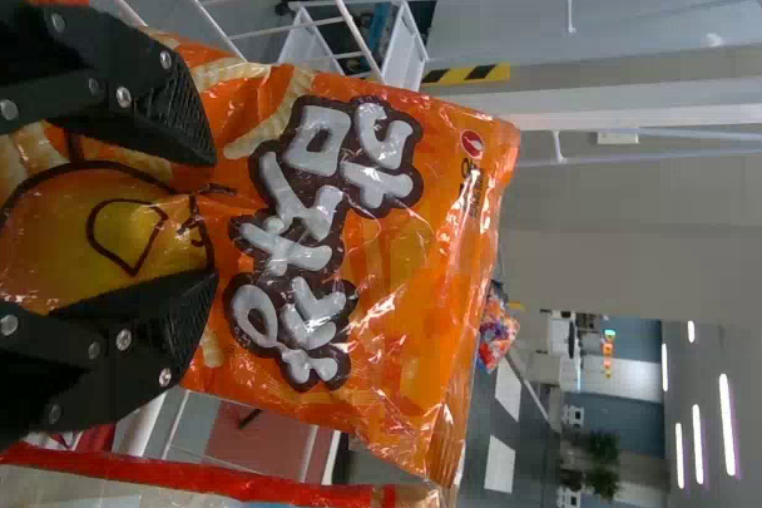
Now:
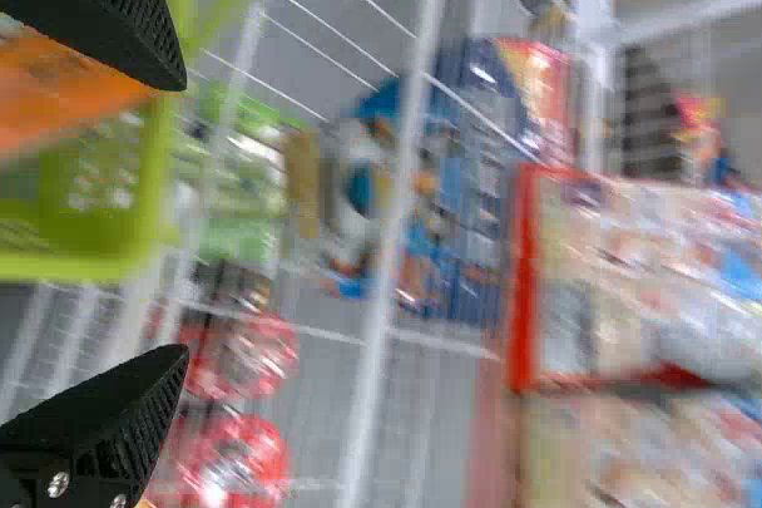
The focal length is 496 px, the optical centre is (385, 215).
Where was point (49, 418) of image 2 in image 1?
on the gripper
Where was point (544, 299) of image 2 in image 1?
out of view
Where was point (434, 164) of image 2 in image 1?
out of view
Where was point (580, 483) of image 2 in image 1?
out of view
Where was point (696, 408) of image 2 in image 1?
out of view
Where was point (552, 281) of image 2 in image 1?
out of view
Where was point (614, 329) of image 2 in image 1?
out of view
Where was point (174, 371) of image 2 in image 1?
on the gripper
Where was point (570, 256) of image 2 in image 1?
out of view
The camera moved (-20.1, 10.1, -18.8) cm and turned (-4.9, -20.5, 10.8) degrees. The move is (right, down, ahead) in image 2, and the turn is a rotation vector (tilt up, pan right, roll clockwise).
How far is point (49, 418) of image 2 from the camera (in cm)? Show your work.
Same point in image 1: it moves with the camera, so can't triangulate
Depth by eye ≈ 10.9 cm
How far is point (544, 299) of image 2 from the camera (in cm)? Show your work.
Same point in image 1: out of view, so can't triangulate
Depth by eye ≈ 34.1 cm
